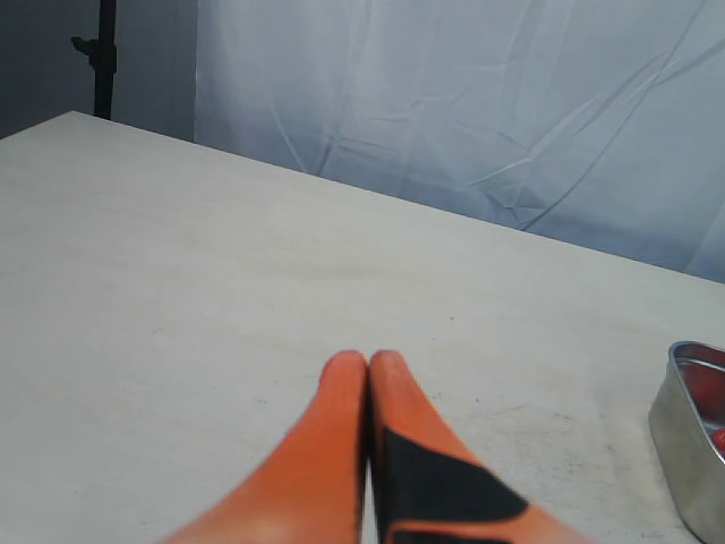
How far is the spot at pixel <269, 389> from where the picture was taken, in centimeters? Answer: 36.5 centimeters
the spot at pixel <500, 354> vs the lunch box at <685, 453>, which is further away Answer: the spot at pixel <500, 354>
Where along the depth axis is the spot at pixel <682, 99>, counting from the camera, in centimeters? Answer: 65.2 centimeters
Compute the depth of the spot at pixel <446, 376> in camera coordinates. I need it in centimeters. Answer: 41.7 centimeters
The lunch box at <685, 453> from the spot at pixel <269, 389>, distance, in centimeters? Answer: 26.5 centimeters
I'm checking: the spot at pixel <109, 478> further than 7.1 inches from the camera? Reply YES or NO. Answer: YES
